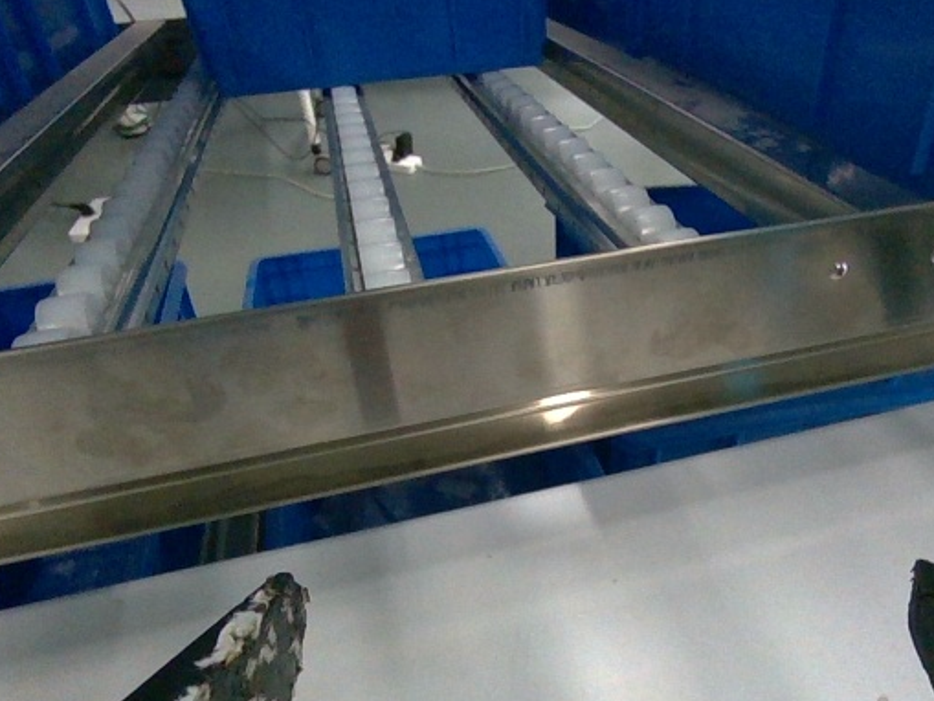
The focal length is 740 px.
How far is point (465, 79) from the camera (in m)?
0.740
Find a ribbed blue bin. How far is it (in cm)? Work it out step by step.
Location: (274, 30)
Opposite edges: (195, 33), (544, 33)
Span in pixels = 544 - 195 = 349 px
Real span ~ 31.3 cm
Depth = focal length * real span / span in pixels = 740 * 31.3 / 349 = 66.4 cm
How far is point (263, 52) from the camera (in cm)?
65.9
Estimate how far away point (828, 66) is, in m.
0.448
